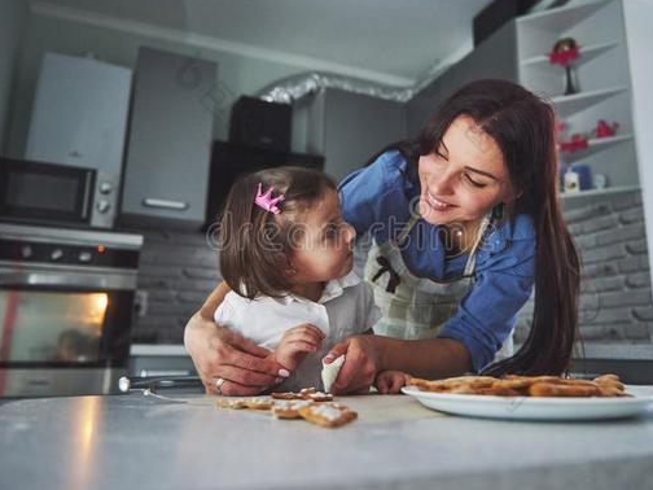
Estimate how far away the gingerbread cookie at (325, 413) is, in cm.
37.7
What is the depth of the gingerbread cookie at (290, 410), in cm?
41.3
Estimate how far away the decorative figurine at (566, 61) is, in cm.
213.3
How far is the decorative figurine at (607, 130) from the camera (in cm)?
206.6
